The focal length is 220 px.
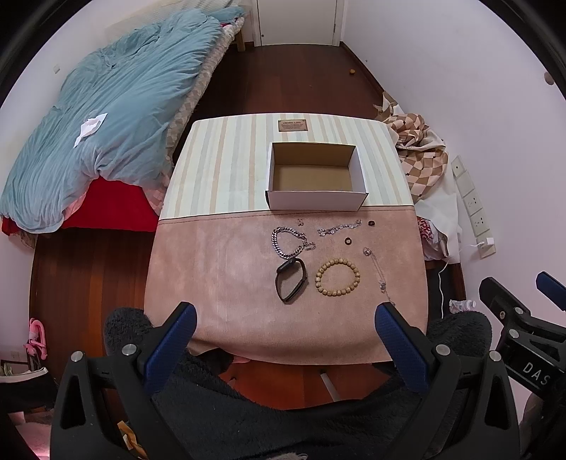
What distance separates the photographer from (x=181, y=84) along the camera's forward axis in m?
0.514

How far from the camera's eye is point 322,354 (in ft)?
1.154

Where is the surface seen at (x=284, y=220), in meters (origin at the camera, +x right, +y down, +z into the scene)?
(-0.001, -0.037, 0.421)

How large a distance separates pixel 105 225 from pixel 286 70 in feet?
5.555

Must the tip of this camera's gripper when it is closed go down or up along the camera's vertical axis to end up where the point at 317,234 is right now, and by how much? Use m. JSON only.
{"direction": "up", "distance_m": 0.045}

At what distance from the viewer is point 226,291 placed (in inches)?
14.76

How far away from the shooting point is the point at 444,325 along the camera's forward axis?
14.25 inches

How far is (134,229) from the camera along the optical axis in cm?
69.6

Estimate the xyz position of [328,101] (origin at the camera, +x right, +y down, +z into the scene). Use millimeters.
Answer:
(294, -929, 1219)

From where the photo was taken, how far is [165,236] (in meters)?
0.414

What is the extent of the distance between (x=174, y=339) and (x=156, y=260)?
1.254 feet

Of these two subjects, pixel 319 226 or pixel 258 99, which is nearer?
pixel 319 226

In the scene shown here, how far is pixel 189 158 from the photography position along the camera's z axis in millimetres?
486

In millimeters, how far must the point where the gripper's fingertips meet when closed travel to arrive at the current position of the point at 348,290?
265

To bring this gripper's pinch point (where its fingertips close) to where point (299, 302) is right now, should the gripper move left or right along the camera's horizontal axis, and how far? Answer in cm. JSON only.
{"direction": "right", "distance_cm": 2.6}

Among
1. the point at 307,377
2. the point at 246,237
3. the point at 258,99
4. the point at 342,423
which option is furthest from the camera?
the point at 258,99

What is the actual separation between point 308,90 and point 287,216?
1.335 meters

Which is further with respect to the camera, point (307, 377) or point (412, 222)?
point (307, 377)

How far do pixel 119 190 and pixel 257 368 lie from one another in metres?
0.763

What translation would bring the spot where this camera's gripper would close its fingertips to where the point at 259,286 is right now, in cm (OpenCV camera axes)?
(-4.4, 4.7, 24.7)

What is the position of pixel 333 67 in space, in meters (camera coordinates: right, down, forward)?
(0.425, -1.520, 1.423)

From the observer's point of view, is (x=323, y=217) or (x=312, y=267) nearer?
(x=312, y=267)

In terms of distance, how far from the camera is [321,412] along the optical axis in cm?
31.7

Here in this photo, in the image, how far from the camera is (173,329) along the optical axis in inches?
3.27

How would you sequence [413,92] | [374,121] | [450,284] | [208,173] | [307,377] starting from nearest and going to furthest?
[208,173] < [374,121] < [307,377] < [450,284] < [413,92]

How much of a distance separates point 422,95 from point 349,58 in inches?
49.23

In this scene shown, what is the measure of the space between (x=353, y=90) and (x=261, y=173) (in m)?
1.394
